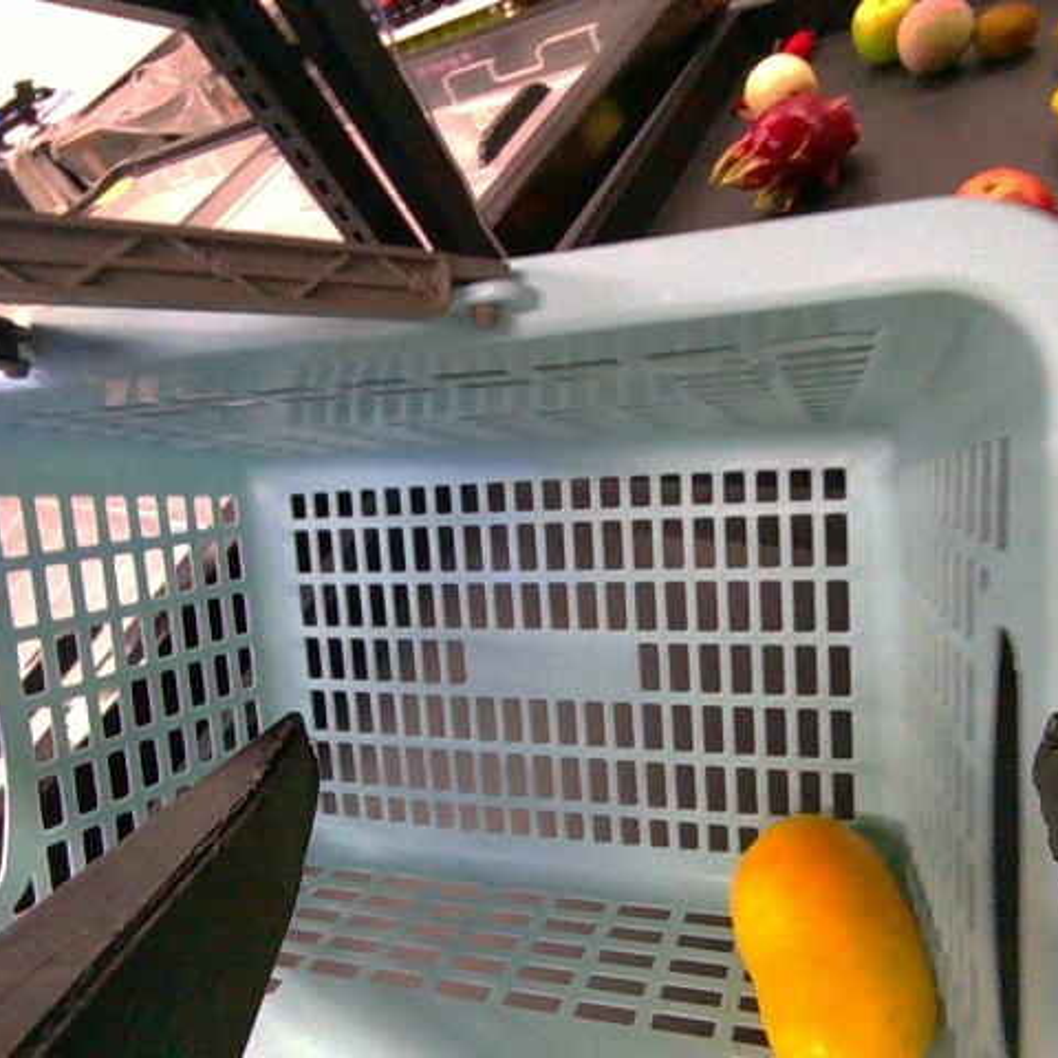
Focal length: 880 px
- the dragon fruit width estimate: 11.6 cm
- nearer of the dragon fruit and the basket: the basket
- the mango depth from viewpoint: 29.5 cm
